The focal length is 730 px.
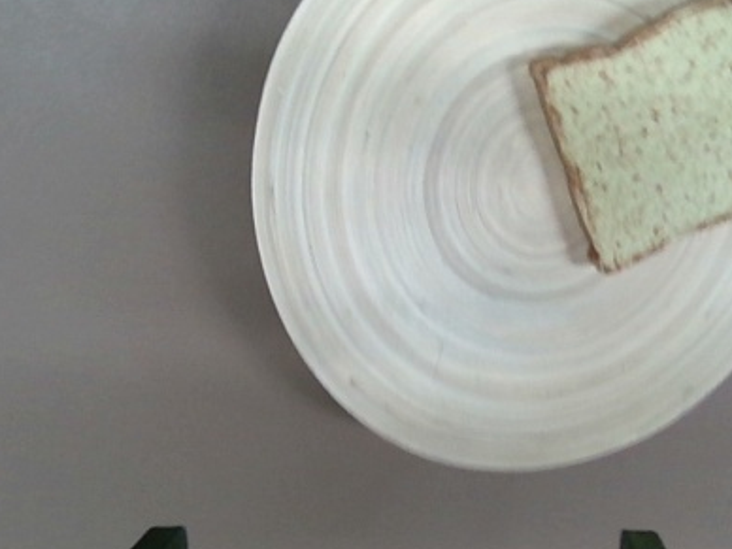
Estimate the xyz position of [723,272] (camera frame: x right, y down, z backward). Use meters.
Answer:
(0.202, -0.001, -0.393)

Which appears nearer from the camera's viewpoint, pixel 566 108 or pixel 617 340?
pixel 566 108

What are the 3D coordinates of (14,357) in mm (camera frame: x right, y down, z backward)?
(-167, 40, -369)

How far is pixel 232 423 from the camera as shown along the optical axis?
1.317 feet

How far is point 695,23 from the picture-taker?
334 mm

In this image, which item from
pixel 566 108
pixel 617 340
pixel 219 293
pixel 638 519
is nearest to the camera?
pixel 566 108

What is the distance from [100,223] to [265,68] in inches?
4.16

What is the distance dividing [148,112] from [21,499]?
0.208m

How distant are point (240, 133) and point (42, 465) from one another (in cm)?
19.7

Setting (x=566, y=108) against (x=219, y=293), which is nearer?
(x=566, y=108)

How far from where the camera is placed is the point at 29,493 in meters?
0.391

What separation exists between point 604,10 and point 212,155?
0.203 meters

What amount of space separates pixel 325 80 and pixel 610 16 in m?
0.147

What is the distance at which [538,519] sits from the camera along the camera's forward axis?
461 millimetres

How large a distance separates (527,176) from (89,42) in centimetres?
21.4

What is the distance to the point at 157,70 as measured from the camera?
343 millimetres

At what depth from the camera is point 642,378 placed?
0.406 metres

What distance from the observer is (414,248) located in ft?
1.229

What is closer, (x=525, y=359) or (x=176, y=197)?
(x=176, y=197)

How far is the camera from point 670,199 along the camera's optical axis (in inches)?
14.44

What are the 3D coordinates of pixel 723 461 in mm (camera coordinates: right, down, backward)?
(247, 129, -476)

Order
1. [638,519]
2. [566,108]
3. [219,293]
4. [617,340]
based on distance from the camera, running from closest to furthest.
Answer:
[566,108]
[219,293]
[617,340]
[638,519]

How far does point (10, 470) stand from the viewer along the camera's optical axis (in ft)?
1.264
